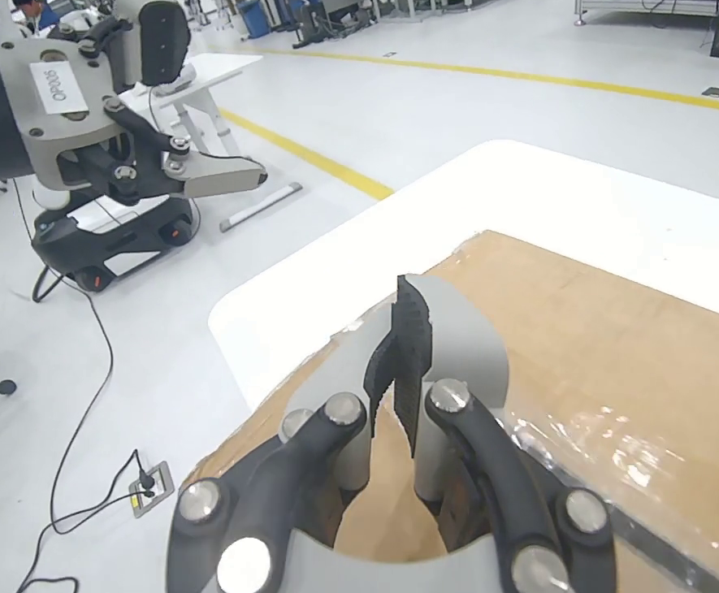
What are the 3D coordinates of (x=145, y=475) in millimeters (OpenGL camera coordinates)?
(-628, -525, -1163)

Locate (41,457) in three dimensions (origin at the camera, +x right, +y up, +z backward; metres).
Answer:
(-1.056, -0.535, -1.321)

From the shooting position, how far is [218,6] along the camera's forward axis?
565.8 cm

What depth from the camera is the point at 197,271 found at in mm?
1858

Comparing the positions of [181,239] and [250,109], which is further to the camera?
[250,109]

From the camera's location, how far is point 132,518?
107.6 centimetres

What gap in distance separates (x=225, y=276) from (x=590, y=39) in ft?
9.987

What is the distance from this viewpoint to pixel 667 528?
0.116 meters

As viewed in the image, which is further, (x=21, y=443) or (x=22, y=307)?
(x=22, y=307)

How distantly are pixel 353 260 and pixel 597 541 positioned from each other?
510 millimetres

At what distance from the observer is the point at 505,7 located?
389.6 centimetres

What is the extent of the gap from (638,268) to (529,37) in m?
3.499

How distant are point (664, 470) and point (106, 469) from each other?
1.484 metres

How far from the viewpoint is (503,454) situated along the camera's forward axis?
0.233 ft

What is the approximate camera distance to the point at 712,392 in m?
0.142

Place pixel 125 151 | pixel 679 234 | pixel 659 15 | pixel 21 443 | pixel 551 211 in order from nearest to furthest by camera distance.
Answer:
pixel 125 151 → pixel 679 234 → pixel 551 211 → pixel 21 443 → pixel 659 15

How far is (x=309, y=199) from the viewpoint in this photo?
205.9 centimetres

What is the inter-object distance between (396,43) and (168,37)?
430.7cm

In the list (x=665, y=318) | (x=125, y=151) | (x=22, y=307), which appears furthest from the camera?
(x=22, y=307)

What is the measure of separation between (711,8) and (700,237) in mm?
3119

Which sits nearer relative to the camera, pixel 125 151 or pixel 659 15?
pixel 125 151

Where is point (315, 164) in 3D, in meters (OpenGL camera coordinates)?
(-0.277, 0.760, -2.343)

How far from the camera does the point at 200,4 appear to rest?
223.93 inches
